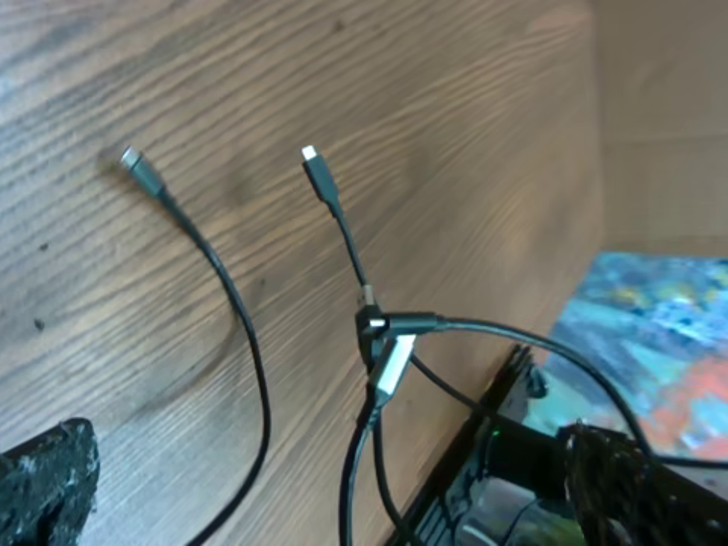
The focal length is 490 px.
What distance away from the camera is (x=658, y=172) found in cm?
84.9

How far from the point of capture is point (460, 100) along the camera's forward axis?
1.672ft

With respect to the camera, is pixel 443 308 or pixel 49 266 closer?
pixel 49 266

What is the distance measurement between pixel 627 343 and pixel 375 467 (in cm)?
85.6

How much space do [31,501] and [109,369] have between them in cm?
20.9

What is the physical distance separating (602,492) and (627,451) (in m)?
0.010

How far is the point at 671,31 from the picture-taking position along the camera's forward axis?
73.7 centimetres

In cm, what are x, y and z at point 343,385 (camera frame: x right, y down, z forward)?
(-1.8, 9.4, 41.2)

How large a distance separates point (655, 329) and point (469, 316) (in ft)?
2.192

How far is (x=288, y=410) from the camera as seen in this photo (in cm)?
36.7

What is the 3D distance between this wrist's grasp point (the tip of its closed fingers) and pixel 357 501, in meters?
0.382

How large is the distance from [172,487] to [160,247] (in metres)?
0.148

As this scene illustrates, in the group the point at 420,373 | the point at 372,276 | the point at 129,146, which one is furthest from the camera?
the point at 420,373

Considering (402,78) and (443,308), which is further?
(443,308)

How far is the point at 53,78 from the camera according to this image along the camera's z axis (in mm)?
228

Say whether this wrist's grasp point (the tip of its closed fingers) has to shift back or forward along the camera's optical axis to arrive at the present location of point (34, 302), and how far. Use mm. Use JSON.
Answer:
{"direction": "forward", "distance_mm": 135}

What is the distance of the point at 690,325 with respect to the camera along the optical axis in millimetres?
978

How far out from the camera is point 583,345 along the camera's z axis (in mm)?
1156

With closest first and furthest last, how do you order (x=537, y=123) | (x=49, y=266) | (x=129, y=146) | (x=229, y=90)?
(x=49, y=266)
(x=129, y=146)
(x=229, y=90)
(x=537, y=123)

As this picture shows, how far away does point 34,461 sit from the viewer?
73 millimetres

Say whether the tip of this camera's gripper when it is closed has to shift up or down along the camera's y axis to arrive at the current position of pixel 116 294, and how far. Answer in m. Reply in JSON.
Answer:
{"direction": "up", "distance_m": 0.022}

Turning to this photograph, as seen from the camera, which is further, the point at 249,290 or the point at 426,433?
the point at 426,433

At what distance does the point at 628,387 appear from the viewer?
1.136 m

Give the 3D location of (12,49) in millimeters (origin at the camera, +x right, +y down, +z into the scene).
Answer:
(-159, -102, 215)

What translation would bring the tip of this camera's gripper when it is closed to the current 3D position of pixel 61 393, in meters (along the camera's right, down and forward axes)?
(-0.149, 0.028, 0.148)

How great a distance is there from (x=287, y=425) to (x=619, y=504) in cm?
31.1

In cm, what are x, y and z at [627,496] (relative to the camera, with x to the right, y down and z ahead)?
(4.2, 3.6, 8.0)
